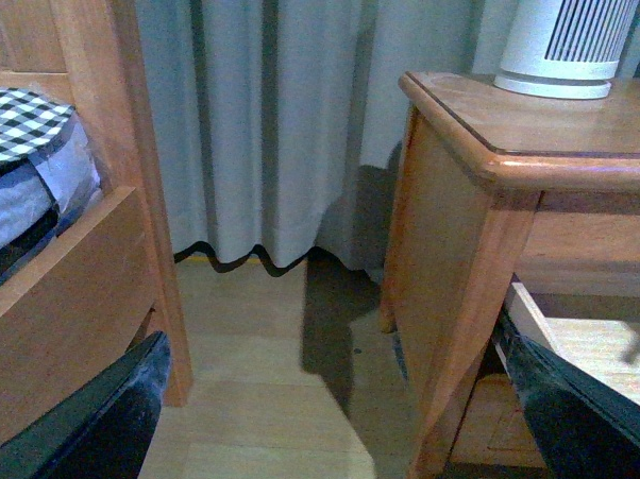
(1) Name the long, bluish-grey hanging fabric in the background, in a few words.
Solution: A curtain
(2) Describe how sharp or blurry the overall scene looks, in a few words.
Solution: Mostly sharp and clear
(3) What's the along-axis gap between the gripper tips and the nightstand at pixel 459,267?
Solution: 26.0 cm ahead.
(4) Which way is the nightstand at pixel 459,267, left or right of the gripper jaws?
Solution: Hmm, right.
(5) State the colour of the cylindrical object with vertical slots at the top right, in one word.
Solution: White
